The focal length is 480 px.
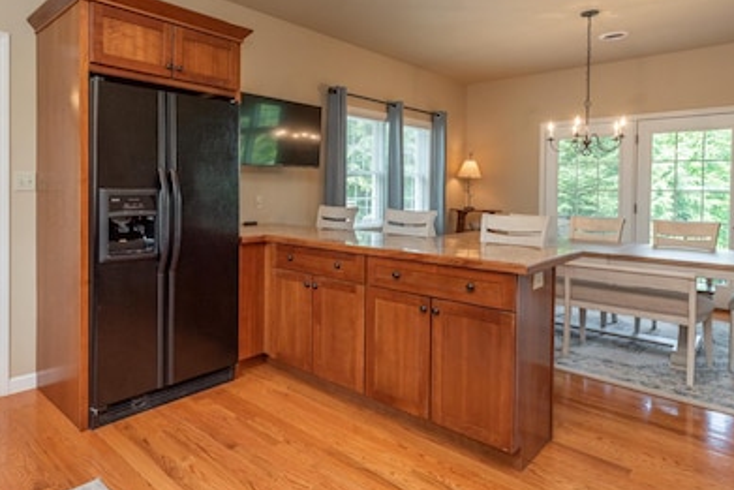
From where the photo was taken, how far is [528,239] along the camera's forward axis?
109 inches

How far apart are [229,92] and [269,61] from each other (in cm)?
140

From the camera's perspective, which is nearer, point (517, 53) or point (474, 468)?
point (474, 468)

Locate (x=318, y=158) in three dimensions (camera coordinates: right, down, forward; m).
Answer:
(-0.50, -0.84, 4.48)

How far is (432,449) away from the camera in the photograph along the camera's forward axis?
8.20 feet

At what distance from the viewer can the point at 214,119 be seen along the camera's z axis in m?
2.68

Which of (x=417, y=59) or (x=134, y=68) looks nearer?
(x=134, y=68)

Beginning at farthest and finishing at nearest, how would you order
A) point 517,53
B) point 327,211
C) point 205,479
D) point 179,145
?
1. point 517,53
2. point 327,211
3. point 179,145
4. point 205,479

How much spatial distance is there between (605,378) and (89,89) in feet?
11.9

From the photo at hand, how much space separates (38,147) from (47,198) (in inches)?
13.8

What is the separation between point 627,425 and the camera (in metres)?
2.93

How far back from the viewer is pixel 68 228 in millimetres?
2292

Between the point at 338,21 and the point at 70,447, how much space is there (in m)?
3.82

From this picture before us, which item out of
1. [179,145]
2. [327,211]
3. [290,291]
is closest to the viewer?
[179,145]

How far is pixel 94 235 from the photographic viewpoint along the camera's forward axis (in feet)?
7.35

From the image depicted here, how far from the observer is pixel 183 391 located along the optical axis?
2.80 meters

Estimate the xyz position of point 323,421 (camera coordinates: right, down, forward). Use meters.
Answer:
(-0.26, 0.93, 2.67)

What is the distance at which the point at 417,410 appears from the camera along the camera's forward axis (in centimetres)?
258

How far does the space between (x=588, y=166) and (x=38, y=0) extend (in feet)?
19.8

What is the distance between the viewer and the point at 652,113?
583 centimetres

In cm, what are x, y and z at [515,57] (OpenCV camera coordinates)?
(163, -217, 560)

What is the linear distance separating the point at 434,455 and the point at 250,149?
2596mm

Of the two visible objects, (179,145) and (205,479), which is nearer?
(205,479)
